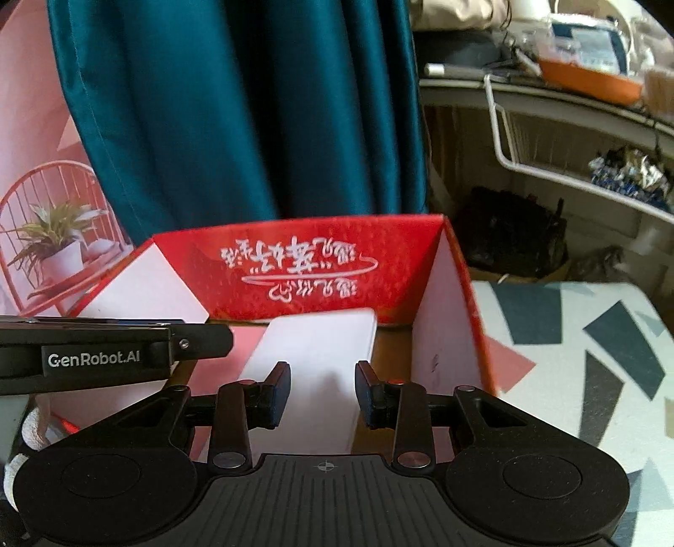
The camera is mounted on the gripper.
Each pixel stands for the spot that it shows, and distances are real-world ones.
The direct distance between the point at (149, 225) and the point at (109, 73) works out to 0.238 metres.
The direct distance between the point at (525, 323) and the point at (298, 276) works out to 0.251 metres.
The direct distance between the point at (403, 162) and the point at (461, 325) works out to 0.286 metres.
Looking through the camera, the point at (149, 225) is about 0.415 metres away.
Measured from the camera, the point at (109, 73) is 0.240 metres away.
